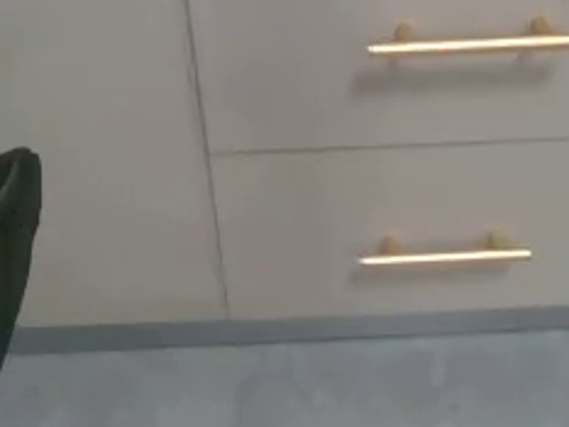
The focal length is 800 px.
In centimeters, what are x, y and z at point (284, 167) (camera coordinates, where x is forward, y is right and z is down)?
(68.4, 0.0, -4.0)

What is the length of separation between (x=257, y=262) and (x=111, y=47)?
0.27m

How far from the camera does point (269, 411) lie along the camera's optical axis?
79.5cm

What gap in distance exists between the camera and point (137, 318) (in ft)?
2.80

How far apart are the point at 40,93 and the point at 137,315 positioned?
0.31m

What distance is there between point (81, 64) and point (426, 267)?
1.275ft

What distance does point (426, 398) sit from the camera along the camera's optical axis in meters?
0.80

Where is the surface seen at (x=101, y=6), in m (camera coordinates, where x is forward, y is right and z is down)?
(0.559, -0.129, -0.146)

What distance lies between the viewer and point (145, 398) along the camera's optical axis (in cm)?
81.3

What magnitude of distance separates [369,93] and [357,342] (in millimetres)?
313

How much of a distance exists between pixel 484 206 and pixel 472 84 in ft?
0.47

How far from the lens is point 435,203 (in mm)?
727

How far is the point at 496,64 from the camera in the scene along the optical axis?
0.62 meters

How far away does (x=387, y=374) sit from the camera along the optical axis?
818 millimetres

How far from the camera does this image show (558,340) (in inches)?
32.84

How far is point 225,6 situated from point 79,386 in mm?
449

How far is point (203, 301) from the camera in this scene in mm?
811

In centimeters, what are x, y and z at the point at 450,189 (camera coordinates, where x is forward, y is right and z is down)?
(71.6, 14.9, -2.2)
